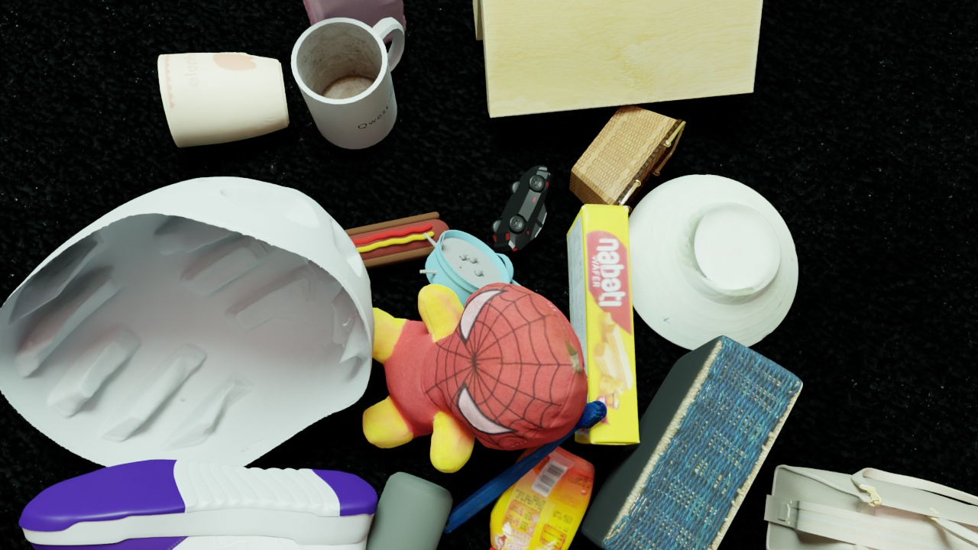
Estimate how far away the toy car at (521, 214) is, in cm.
66.5
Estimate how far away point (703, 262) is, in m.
0.618
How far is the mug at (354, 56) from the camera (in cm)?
65.8
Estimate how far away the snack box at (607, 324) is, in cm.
61.6
